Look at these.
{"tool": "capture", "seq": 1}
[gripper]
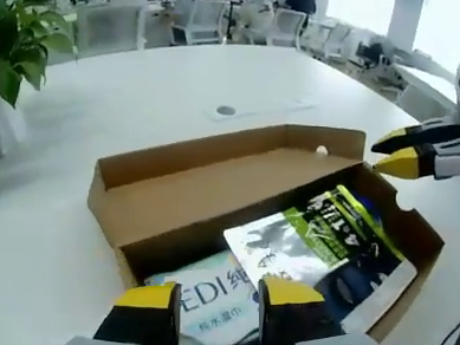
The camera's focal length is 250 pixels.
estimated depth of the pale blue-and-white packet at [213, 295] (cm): 17.2
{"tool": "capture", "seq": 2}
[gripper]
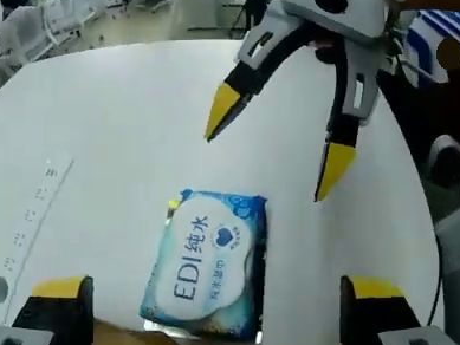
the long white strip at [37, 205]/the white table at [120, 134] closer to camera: long white strip
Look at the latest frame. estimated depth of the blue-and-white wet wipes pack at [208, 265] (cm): 19.3
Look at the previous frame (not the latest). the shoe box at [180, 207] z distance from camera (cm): 22.1
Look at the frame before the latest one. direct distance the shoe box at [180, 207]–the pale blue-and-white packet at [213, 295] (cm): 8.4
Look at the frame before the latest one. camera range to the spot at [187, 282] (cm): 17.9
